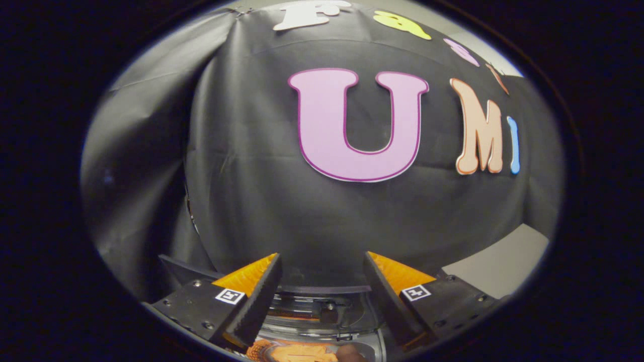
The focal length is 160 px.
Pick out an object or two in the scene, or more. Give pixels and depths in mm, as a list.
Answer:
- small washing machine (314, 308): 125 mm
- black cloth wall (251, 191): 350 mm

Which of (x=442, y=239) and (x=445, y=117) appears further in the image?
(x=442, y=239)

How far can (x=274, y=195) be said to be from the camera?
0.360m

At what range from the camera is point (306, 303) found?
13.0cm

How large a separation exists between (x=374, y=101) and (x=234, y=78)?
33.5 cm

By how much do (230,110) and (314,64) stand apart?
0.228m

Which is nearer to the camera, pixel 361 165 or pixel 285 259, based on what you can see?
pixel 361 165

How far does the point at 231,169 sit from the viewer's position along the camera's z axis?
1.066ft

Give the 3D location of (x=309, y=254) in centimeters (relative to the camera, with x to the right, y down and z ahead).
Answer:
(-4.3, 19.5, 38.9)

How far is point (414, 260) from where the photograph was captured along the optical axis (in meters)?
0.389

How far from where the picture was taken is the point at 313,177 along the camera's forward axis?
13.87 inches

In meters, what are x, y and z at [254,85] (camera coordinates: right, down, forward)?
(-0.170, -0.277, 0.287)

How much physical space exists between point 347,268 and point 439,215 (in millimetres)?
297

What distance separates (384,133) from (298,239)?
34.1 centimetres

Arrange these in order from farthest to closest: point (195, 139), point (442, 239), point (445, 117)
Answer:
point (442, 239), point (445, 117), point (195, 139)

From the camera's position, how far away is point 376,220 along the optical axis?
14.48 inches

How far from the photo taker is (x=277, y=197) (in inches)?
14.21

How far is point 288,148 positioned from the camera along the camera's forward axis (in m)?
0.340
